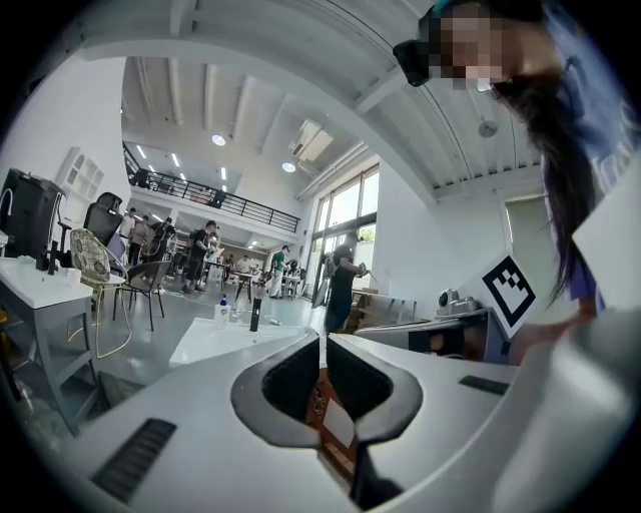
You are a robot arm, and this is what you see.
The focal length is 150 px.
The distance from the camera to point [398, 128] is 4.4 feet.
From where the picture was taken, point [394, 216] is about 9.4 feet away.
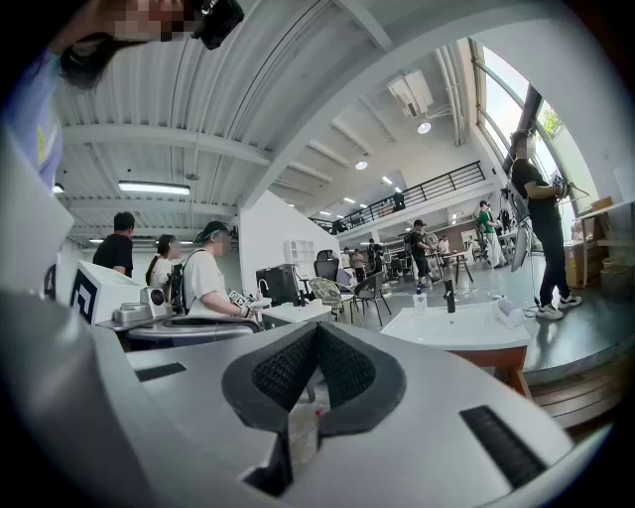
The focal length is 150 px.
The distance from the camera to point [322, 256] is 7.7 feet.
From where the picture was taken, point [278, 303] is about 9.4 feet away.
